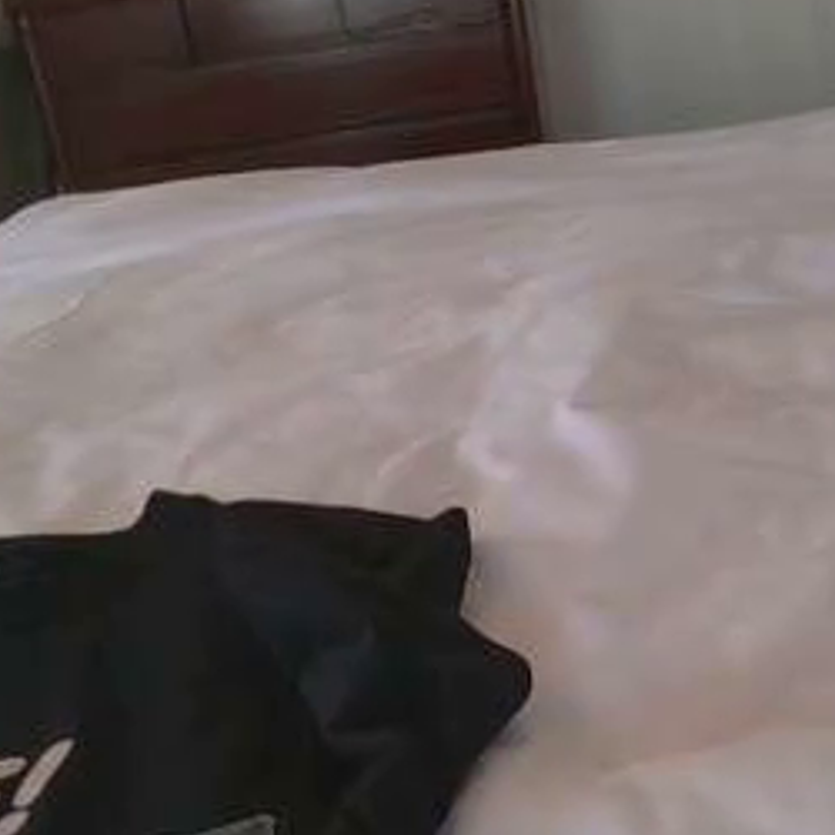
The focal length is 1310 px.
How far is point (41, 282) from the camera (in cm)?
120.4
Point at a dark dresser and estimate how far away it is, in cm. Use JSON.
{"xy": [349, 48], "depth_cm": 290.9}
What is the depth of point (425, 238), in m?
1.116
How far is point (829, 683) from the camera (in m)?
0.468
